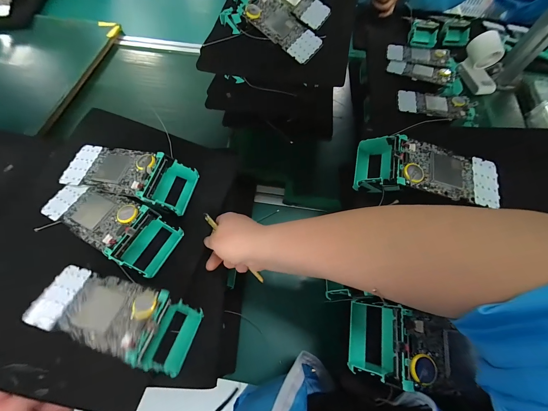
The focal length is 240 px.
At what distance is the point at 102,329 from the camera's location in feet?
0.835

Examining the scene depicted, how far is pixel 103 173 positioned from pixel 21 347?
8.23 inches

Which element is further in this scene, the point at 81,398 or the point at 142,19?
the point at 142,19

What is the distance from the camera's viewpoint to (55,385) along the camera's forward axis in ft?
0.839

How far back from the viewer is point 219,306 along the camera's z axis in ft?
1.113

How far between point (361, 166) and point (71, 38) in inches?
39.42

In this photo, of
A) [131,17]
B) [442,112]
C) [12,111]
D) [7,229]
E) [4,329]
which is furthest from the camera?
[131,17]

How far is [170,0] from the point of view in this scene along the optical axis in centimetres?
106.7

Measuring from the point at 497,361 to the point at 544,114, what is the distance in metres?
0.662

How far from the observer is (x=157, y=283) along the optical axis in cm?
31.3

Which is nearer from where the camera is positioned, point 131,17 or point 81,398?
point 81,398

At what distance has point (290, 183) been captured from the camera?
0.492m

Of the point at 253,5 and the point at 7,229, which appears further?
the point at 253,5

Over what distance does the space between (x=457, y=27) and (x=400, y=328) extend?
0.864 metres

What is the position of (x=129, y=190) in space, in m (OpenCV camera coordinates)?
(-0.185, -0.020, 0.312)

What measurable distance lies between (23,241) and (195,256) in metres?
0.201

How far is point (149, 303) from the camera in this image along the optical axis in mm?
274

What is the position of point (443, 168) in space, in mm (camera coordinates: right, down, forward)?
(211, -46, 302)

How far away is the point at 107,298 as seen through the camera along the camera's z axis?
0.900 ft

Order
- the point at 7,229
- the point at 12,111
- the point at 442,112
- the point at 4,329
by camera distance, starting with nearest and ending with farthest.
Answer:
the point at 4,329, the point at 7,229, the point at 442,112, the point at 12,111

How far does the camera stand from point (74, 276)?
0.289m

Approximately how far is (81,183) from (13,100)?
38.05 inches

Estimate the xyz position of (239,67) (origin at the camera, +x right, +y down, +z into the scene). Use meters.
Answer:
(-0.069, -0.275, 0.485)
